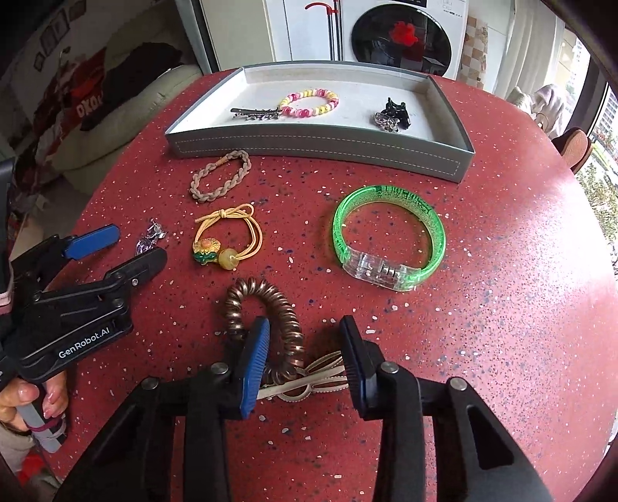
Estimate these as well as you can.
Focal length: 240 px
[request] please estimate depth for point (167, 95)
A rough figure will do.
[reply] about 24 inches
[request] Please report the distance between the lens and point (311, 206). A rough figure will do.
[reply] about 7 inches
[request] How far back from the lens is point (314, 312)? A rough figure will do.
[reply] about 5 inches
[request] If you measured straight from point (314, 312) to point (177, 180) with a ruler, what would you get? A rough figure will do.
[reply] about 7 inches
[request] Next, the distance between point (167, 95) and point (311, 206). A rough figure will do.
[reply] about 35 inches
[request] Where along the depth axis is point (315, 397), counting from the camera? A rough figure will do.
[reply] about 4 inches
